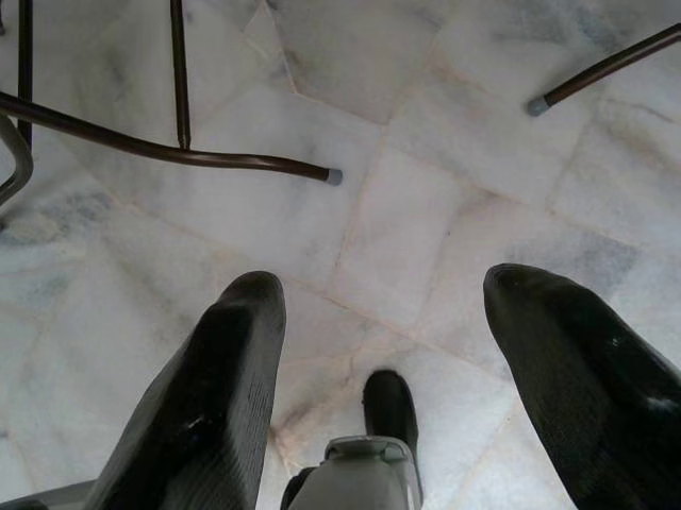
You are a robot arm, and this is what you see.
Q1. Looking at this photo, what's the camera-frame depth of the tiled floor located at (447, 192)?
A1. About 672 millimetres from the camera.

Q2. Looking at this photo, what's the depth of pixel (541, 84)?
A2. About 683 millimetres from the camera.

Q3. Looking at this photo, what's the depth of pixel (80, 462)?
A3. About 686 millimetres from the camera.

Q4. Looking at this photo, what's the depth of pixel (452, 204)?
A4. About 669 millimetres from the camera.

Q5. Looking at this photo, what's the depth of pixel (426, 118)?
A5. About 698 millimetres from the camera.

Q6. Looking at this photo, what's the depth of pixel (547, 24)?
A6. About 697 millimetres from the camera.

